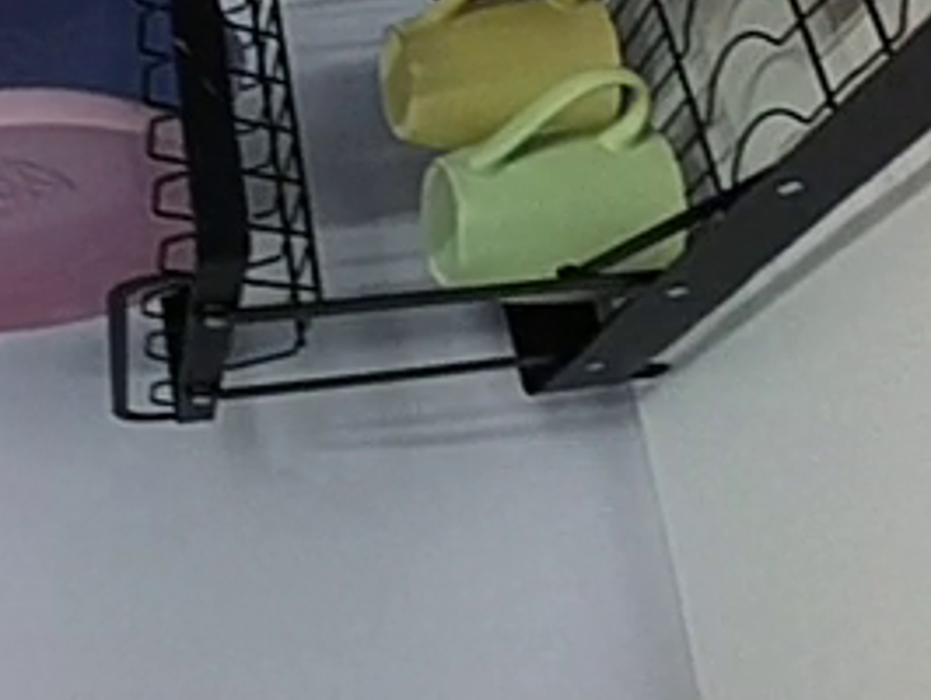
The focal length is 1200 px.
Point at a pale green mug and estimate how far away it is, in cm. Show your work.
Location: (519, 208)
Endpoints: (430, 243), (652, 132)
Size in the image = √((652 − 430)² + (243 − 132)²) = 248 px
True size ≈ 11.0 cm
Depth = focal length × true size ÷ size in the image = 1200 × 11.0 ÷ 248 = 53.2 cm
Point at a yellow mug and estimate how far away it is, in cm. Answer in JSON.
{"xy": [470, 61], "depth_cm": 54.8}
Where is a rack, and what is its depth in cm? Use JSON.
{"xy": [883, 78], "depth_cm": 31.1}
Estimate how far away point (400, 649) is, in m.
0.61
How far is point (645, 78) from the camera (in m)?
0.55
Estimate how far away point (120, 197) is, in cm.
45.2
